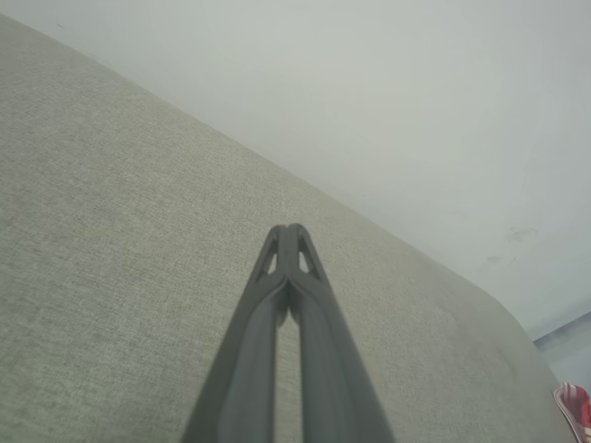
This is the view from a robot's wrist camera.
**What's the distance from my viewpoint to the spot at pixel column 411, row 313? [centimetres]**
35.3

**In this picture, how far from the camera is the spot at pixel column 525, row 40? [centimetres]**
50.5

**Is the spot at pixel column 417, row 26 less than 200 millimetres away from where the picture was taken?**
no

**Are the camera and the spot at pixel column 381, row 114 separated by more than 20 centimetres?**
yes

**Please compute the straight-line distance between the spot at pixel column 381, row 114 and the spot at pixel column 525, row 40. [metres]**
0.281

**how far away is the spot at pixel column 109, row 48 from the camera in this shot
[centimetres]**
53.4

